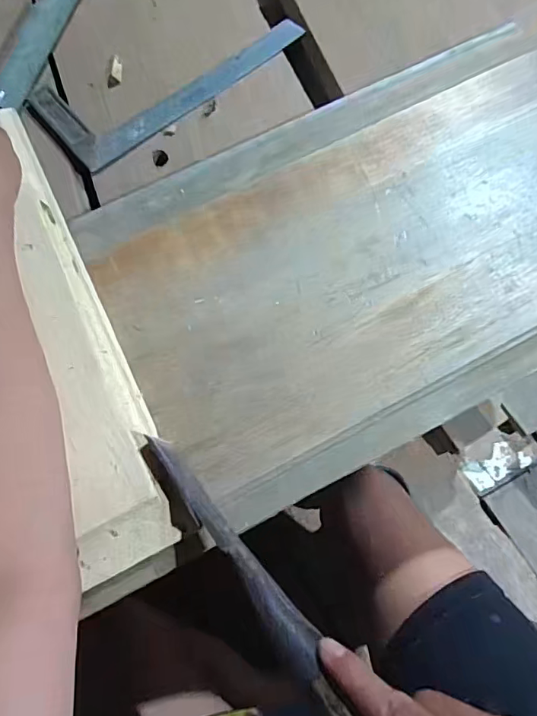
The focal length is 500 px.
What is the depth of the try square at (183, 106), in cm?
48.1
